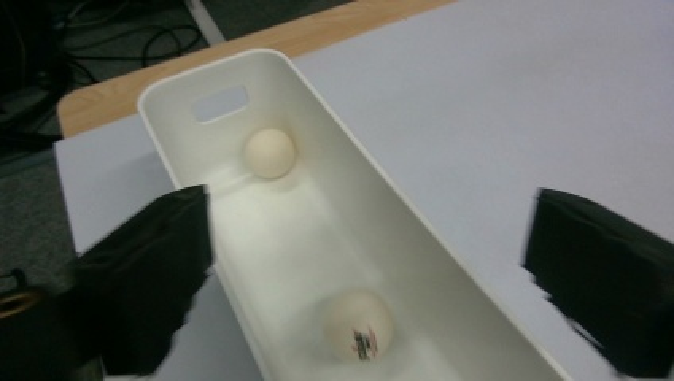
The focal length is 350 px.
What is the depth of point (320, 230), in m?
0.265
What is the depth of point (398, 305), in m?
0.233
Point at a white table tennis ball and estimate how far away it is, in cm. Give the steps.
Location: (271, 146)
Edges: (252, 136), (287, 171)
Apparent size = √((287 − 252)² + (171 − 136)²) = 49 px
Actual size ≈ 3.8 cm
Depth = focal length × actual size ÷ apparent size = 350 × 3.8 ÷ 49 = 27.1 cm
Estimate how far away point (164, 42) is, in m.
1.466
